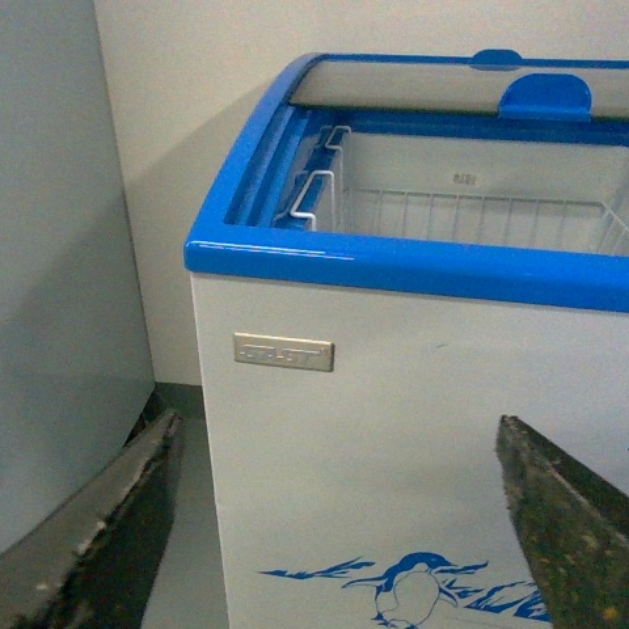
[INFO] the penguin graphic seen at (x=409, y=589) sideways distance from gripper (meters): right: 0.099
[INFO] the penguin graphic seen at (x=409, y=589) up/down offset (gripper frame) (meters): down: 0.380
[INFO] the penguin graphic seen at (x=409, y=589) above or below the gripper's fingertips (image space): below
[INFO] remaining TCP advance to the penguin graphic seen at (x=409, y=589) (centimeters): 21.2
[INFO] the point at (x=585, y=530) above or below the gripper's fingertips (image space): below
